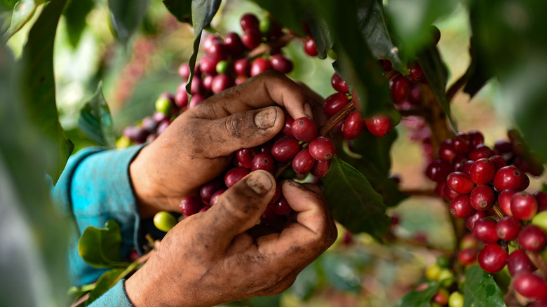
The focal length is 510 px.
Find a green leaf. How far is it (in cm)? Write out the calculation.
Pixel: (437, 78)
Edges: (426, 48), (454, 130)
Size in the image = sqrt((454 - 426)^2 + (130 - 48)^2) = 87 px
Actual size ≈ 7.6 cm
Depth = focal length * actual size / size in the image = 510 * 7.6 / 87 = 44.6 cm
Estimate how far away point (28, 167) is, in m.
0.287
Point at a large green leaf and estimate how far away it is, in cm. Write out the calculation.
Pixel: (355, 200)
Edges: (330, 165), (381, 237)
Size in the image = sqrt((381 - 330)^2 + (237 - 165)^2) = 88 px
Actual size ≈ 8.4 cm
Depth = focal length * actual size / size in the image = 510 * 8.4 / 88 = 48.7 cm
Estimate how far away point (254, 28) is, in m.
0.560
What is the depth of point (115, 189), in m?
0.605
